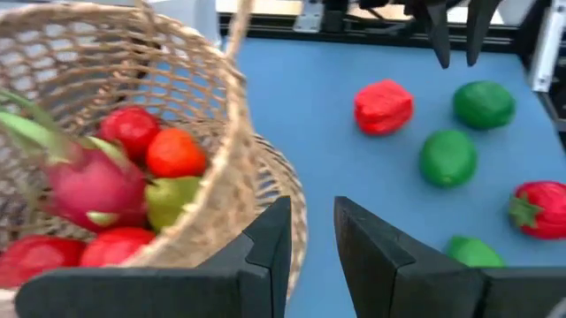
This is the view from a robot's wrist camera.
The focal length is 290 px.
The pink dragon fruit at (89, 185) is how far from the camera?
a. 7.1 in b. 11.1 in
b. 11.1 in
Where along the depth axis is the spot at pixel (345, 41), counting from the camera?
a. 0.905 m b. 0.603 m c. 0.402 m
b. 0.603 m
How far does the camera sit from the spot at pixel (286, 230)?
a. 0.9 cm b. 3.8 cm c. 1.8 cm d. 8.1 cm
d. 8.1 cm
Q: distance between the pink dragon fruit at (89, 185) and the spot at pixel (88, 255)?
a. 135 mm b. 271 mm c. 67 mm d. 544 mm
c. 67 mm
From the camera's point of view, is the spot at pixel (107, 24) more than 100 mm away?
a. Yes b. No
a. Yes
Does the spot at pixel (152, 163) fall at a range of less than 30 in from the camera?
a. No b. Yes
b. Yes
